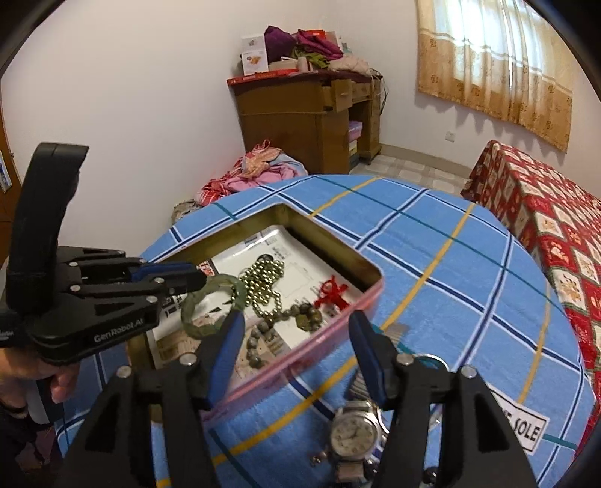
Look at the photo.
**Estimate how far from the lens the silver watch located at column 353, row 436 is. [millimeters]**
108 millimeters

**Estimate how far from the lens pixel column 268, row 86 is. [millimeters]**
951 millimeters

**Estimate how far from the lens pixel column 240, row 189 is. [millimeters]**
1088 millimeters

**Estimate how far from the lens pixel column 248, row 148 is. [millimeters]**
1325 millimeters

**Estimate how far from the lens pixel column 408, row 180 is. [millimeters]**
1559 millimeters

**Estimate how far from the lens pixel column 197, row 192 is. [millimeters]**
1179 millimeters

